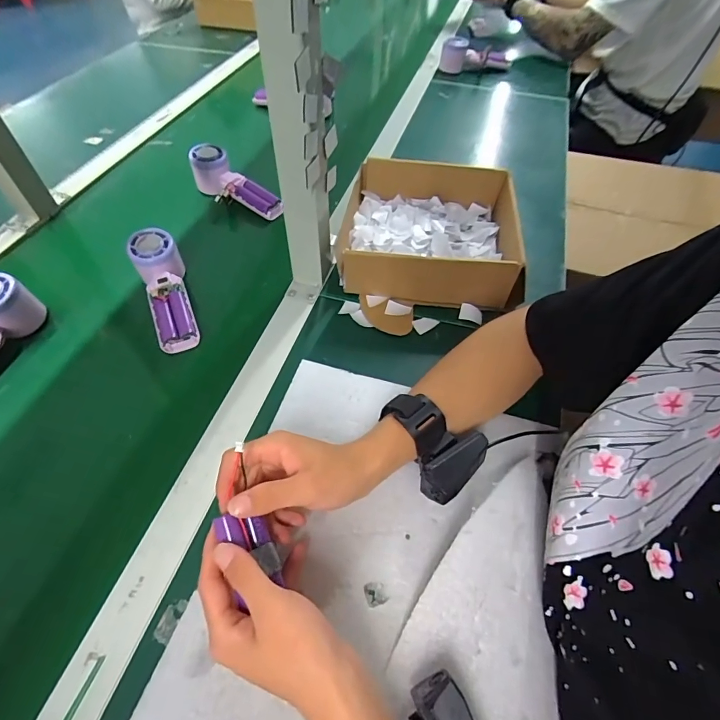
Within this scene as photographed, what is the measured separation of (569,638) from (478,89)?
1.020 m

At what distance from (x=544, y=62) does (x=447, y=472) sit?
1.113 meters

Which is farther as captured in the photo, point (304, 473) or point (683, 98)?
point (683, 98)

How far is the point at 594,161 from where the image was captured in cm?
86.4

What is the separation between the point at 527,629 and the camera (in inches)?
11.57

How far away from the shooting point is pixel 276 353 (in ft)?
1.514

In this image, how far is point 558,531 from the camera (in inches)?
10.97

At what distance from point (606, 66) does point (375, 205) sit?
95.2 centimetres

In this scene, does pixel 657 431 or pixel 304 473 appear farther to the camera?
pixel 304 473

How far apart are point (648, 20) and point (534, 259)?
0.849 meters

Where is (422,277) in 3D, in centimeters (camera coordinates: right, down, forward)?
(7.2, -9.5, 47.7)

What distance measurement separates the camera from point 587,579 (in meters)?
0.255

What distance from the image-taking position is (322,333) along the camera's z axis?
0.492 meters

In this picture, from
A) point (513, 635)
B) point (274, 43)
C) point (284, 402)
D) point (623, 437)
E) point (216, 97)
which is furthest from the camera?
point (216, 97)

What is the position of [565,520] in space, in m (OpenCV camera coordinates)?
(0.139, 0.109, 0.276)

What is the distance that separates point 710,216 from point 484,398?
73.5 centimetres

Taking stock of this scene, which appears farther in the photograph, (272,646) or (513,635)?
(513,635)

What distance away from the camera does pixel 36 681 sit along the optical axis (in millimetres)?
388

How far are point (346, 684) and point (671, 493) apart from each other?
8.13 inches

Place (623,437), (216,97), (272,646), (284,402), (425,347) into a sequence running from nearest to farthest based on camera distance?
(272,646) → (623,437) → (284,402) → (425,347) → (216,97)

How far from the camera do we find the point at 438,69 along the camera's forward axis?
38.03 inches

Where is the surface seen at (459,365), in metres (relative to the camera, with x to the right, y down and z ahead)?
(0.095, 0.006, 0.394)

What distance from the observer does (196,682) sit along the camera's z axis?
0.911 ft
